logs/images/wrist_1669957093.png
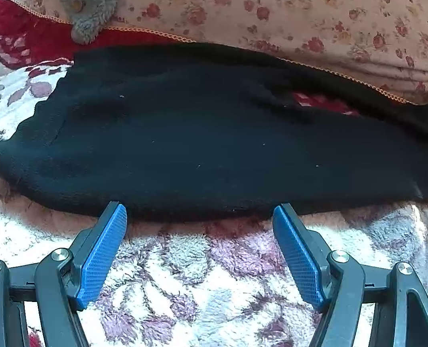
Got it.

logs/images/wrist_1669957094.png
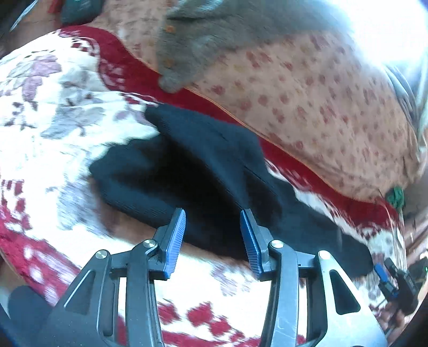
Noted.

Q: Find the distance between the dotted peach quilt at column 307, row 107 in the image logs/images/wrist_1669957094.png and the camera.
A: About 37.6 cm.
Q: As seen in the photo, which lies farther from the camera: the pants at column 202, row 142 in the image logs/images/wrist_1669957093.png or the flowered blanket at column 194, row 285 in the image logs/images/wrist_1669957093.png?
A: The pants.
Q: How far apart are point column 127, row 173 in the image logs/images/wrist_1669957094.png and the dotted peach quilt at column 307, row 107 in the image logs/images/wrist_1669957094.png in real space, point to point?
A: About 45.8 cm.
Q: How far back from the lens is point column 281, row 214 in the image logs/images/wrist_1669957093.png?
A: About 10.5 cm.
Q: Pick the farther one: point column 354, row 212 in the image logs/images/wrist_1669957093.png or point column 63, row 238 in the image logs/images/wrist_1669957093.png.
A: Point column 354, row 212 in the image logs/images/wrist_1669957093.png.
